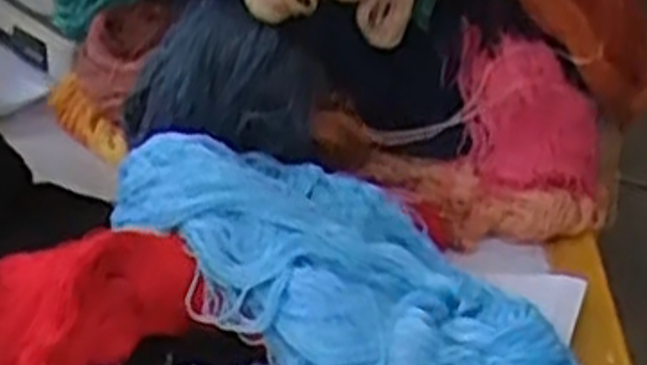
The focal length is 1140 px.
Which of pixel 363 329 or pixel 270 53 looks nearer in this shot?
pixel 363 329

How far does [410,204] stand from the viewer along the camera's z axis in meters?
0.978

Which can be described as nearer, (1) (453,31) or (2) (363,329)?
(2) (363,329)

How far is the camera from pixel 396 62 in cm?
105.3

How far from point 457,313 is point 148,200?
0.841ft

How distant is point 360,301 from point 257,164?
193 millimetres

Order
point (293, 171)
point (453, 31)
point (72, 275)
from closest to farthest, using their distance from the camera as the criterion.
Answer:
1. point (72, 275)
2. point (293, 171)
3. point (453, 31)

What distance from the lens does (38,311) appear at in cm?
80.3

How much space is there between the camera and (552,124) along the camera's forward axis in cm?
105.3

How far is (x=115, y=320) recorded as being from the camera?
0.818 metres

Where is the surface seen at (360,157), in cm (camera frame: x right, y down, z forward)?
(3.4, -2.3, 105.2)

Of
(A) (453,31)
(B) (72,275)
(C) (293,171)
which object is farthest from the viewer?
(A) (453,31)

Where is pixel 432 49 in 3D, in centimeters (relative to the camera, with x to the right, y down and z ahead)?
(10.1, -12.3, 105.6)

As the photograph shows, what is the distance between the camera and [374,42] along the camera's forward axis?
104.5cm

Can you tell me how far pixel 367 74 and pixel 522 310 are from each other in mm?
303

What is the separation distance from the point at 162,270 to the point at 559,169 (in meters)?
0.396

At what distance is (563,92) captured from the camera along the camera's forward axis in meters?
1.078

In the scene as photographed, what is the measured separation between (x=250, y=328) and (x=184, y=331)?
1.90 inches

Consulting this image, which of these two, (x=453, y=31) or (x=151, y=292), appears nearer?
(x=151, y=292)

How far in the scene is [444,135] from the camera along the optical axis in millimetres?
1068

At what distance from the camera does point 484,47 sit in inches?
41.66

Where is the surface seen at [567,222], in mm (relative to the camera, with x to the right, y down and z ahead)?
(216, 35, 1019)

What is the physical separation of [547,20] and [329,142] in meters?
0.258
